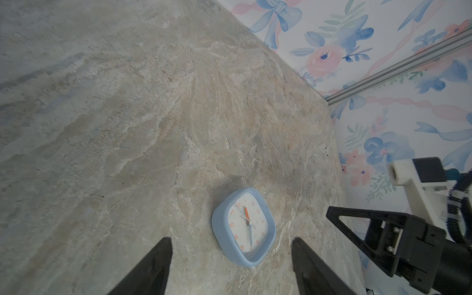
**Question:** The blue alarm width?
**Answer:** 96 mm.

